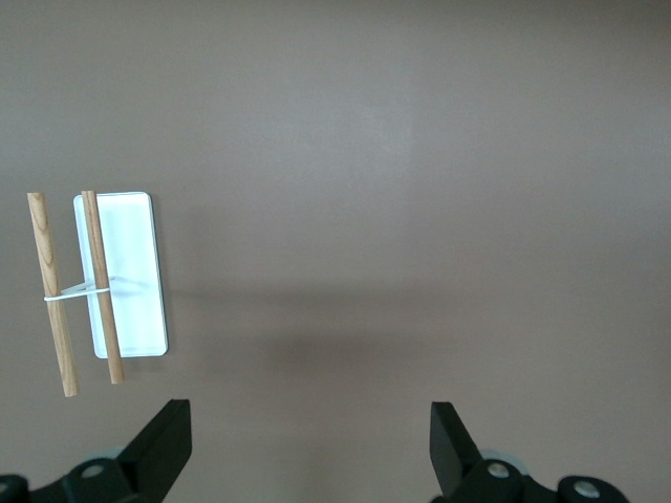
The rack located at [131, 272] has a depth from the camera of 0.574 m.
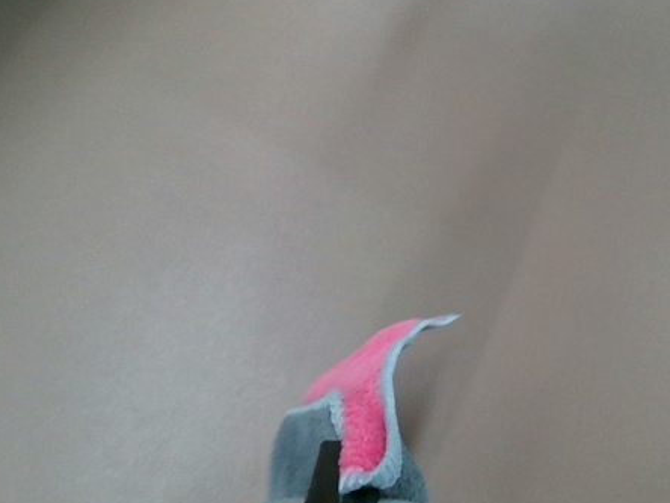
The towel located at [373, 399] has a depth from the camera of 0.159 m.
